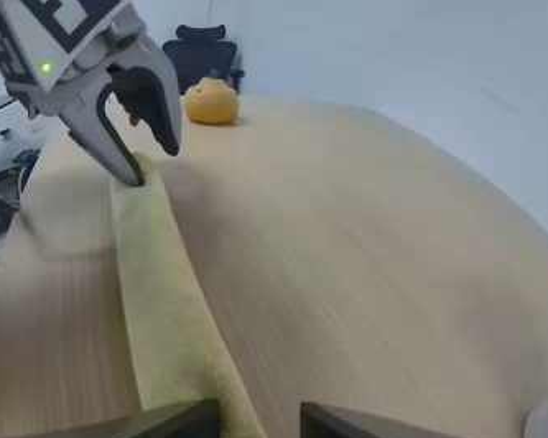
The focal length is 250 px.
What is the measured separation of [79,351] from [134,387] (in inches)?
1.68

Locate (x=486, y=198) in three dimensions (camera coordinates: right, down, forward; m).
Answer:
(0.473, -0.070, 0.476)

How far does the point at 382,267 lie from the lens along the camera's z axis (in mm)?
215

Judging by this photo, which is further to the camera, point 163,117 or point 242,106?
point 242,106

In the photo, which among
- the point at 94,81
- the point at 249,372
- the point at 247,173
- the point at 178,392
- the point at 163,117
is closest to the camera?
the point at 178,392

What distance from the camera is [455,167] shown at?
0.595 m

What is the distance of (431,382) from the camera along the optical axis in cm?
13.1

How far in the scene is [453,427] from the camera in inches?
4.18

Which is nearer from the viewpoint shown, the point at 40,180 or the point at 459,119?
the point at 40,180

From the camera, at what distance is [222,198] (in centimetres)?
25.4

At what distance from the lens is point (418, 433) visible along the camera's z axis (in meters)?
0.054

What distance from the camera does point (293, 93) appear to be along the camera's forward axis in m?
1.374

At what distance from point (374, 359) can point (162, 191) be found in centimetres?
21.8

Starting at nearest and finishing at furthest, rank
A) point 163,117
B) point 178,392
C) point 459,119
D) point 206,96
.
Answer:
point 178,392, point 163,117, point 206,96, point 459,119

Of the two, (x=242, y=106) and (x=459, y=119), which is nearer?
(x=242, y=106)

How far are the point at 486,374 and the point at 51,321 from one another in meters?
0.328

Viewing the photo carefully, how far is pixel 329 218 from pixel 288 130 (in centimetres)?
27.3

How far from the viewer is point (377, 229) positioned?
26.4 cm

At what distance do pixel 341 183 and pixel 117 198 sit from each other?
0.265 metres

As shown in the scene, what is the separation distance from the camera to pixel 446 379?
0.135 metres

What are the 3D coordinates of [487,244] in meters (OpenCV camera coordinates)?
(0.317, 0.021, 0.308)

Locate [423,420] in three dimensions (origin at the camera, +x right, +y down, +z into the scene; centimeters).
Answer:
(9.8, 12.0, 10.9)
